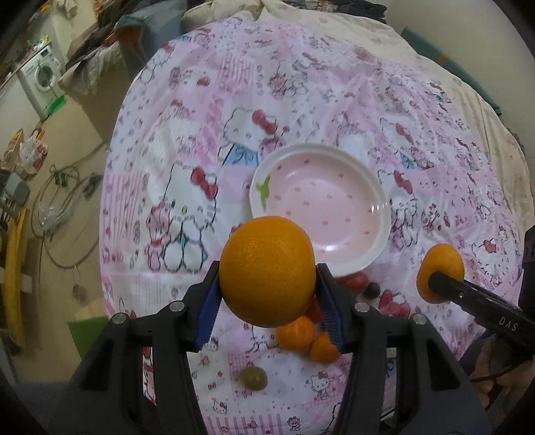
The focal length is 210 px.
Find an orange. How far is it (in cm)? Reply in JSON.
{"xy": [266, 265], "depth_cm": 8.7}
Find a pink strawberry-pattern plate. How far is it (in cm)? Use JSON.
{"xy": [318, 186], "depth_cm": 29.7}
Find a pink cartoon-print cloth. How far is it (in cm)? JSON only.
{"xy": [238, 89], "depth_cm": 35.4}
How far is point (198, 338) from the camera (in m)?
0.062
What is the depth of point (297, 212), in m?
0.275
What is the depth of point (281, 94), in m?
0.370
